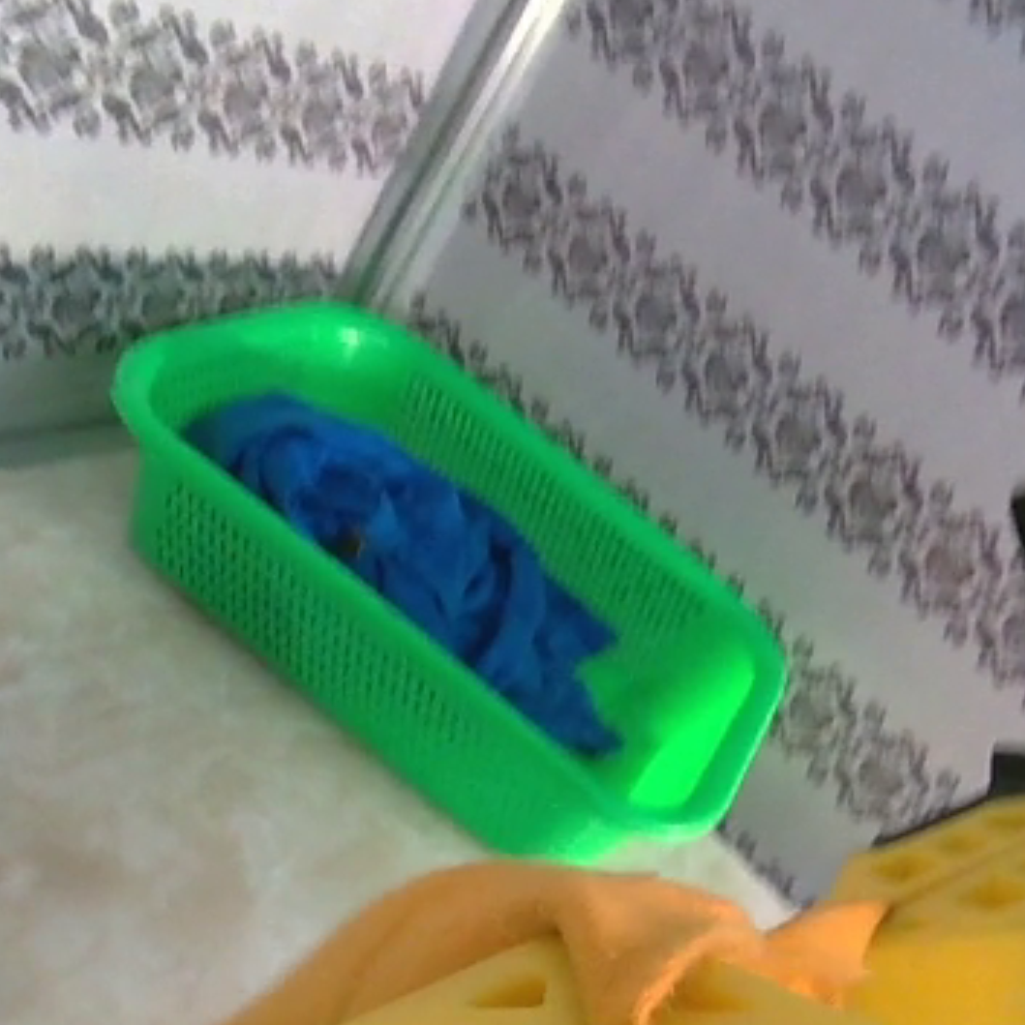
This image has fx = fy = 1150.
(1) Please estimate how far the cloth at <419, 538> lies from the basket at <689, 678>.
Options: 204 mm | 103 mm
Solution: 204 mm
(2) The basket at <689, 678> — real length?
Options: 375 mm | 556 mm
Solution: 375 mm
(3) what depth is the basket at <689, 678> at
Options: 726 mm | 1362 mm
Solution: 726 mm
